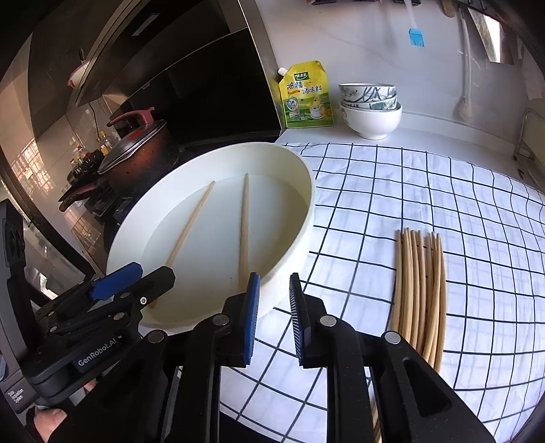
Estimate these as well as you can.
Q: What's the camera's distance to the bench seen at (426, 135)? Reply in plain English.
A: Roughly 35.6 centimeters from the viewpoint.
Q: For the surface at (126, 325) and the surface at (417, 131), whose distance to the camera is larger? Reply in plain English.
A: It's the surface at (417, 131).
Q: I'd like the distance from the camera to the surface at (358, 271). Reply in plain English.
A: Depth: 21.1 centimeters.
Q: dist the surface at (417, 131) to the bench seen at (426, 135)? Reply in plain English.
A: It's about 2.6 centimeters.
